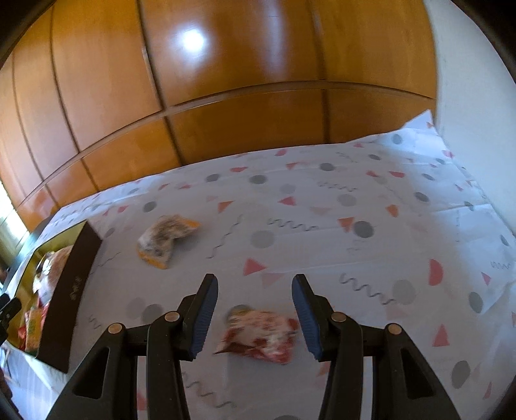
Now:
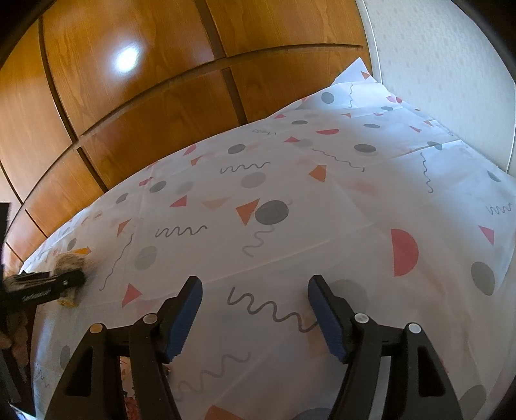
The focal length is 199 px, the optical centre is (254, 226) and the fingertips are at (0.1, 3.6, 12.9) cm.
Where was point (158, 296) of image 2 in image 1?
[283, 271]
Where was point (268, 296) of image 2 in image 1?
[365, 281]
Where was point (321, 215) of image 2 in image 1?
[394, 239]
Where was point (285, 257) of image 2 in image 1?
[374, 260]
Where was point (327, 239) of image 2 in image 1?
[397, 255]
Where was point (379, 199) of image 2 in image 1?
[427, 238]
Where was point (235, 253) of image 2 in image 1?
[342, 251]
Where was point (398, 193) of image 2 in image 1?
[438, 237]
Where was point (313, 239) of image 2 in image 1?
[389, 253]
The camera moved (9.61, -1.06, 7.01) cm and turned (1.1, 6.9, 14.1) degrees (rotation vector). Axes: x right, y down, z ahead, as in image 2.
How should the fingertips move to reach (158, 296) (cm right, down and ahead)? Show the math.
Match in image 1: (283, 271)
Lens distortion: too large to triangulate
Depth ≈ 14.1 cm
Right of the camera ≈ -7.8 cm
Down from the camera ≈ 5.7 cm
From the fingertips = (right, down, depth) − fingertips = (-7.8, 5.7, 14.1) − (0.1, 3.6, 12.9) = (-7.9, 2.1, 1.2) cm
Between the fingers? no
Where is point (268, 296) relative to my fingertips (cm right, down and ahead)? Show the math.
Match in image 1: (365, 281)
Lens distortion: too large to triangulate
Depth ≈ 12.1 cm
Right of the camera ≈ 0.9 cm
Down from the camera ≈ 4.5 cm
From the fingertips = (right, down, depth) − fingertips = (0.9, 4.5, 12.1) − (0.1, 3.6, 12.9) = (0.8, 0.9, -0.8) cm
Between the fingers? yes
